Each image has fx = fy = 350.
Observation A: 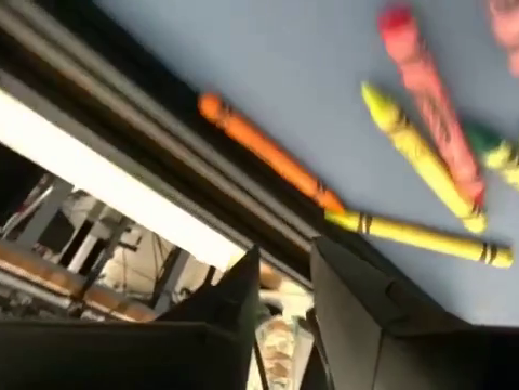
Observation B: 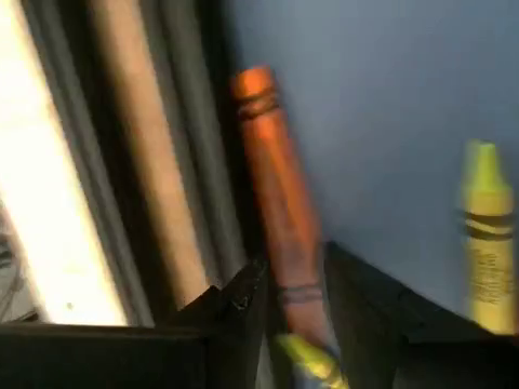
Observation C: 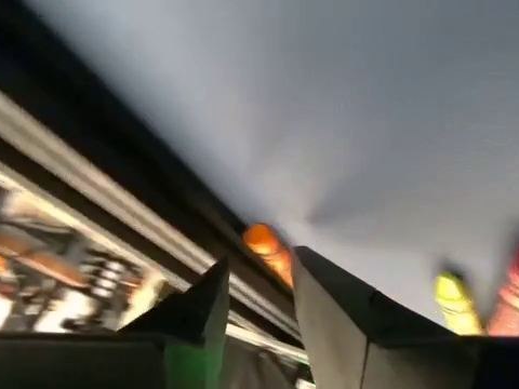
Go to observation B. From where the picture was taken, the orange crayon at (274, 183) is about ten centimetres away.
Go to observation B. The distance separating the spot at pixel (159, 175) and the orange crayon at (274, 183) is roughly four centimetres.
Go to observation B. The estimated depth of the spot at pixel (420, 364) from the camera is five centimetres.
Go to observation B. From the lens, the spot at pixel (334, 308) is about nine centimetres away.
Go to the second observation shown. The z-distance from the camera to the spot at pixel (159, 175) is twelve centimetres.
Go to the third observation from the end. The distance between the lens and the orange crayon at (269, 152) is sixteen centimetres.
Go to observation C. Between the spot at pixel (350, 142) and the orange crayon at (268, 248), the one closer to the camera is the spot at pixel (350, 142).
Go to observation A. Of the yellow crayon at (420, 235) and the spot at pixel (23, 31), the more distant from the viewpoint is the yellow crayon at (420, 235).
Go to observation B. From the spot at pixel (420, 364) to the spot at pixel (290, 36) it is eight centimetres.
